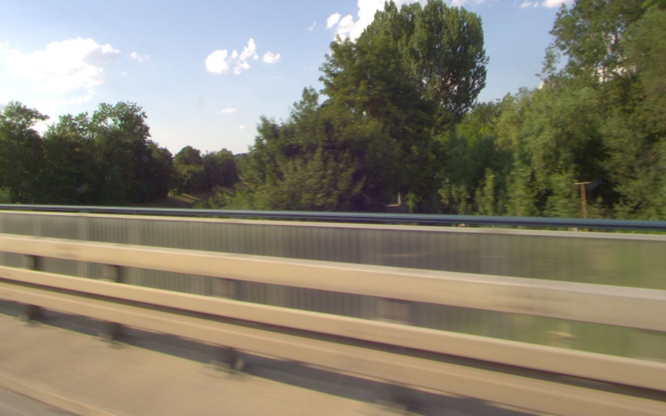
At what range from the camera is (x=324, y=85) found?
4327cm

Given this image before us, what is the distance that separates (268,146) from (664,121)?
104ft

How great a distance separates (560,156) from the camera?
129 ft

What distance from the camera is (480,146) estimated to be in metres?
47.4

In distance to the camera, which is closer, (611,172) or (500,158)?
(611,172)

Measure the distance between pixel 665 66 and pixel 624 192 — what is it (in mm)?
10241

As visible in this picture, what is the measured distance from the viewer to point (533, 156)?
136 feet

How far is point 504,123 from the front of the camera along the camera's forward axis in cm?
4851

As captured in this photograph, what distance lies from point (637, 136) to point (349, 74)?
21.5m

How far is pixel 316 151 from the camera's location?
2420 cm

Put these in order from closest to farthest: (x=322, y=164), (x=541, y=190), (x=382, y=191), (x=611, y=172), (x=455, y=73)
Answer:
(x=322, y=164)
(x=382, y=191)
(x=611, y=172)
(x=541, y=190)
(x=455, y=73)

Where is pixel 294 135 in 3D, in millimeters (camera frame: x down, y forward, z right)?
(-3673, 26528, -2033)

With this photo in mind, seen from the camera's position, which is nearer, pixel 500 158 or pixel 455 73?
pixel 500 158

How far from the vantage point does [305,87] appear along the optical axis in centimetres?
4143

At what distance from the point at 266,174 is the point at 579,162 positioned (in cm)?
2812

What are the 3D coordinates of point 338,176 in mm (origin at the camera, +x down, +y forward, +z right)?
(-1510, 24774, 246)

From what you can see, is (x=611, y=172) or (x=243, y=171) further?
(x=611, y=172)

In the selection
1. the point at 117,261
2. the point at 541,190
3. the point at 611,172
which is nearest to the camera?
the point at 117,261

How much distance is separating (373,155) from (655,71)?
75.6 feet

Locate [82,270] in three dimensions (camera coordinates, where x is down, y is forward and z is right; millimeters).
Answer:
(730, 6125, -3042)

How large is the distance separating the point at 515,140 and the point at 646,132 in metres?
10.4

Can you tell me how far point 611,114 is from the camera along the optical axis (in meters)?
44.9

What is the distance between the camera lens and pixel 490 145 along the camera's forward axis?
46259mm
